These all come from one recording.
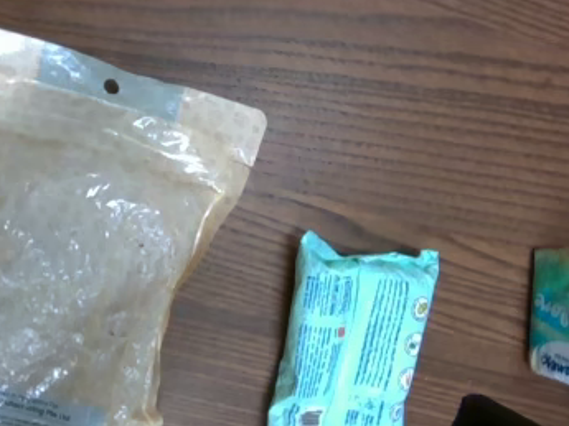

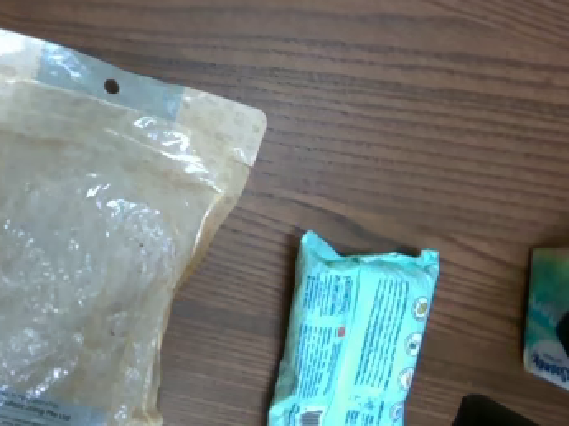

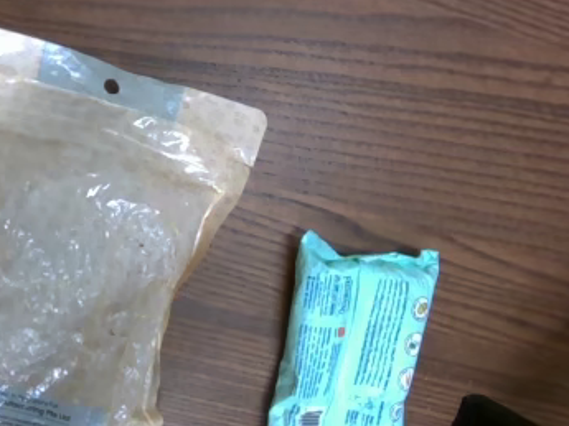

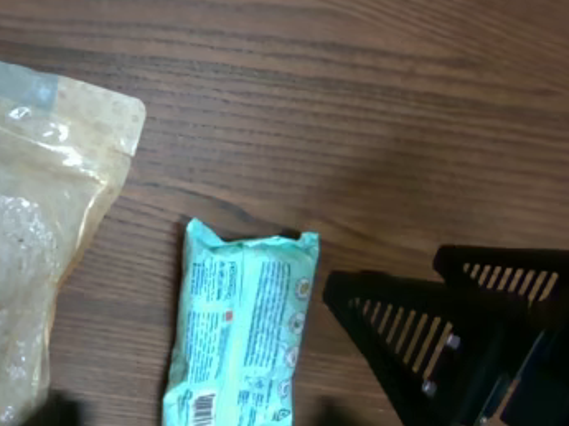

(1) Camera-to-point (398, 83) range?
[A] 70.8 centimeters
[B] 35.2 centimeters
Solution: [B] 35.2 centimeters
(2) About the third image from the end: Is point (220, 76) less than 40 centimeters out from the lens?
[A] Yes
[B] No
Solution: [A] Yes
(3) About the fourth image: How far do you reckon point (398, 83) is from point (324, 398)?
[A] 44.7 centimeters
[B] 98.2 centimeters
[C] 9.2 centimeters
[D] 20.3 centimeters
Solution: [D] 20.3 centimeters
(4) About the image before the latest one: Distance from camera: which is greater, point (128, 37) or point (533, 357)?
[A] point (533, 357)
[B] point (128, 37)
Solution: [A] point (533, 357)
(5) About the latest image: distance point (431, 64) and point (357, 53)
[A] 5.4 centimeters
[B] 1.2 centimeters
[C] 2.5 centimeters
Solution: [A] 5.4 centimeters
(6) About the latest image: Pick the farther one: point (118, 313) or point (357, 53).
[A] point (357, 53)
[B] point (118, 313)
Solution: [A] point (357, 53)
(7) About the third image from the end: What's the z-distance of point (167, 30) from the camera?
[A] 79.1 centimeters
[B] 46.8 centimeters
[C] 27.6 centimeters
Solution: [C] 27.6 centimeters
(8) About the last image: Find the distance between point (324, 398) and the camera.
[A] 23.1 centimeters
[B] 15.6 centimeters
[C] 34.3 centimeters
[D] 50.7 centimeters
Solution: [C] 34.3 centimeters
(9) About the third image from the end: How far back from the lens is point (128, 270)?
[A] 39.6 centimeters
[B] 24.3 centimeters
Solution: [B] 24.3 centimeters
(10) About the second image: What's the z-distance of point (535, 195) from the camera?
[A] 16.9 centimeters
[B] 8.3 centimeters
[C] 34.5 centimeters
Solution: [C] 34.5 centimeters
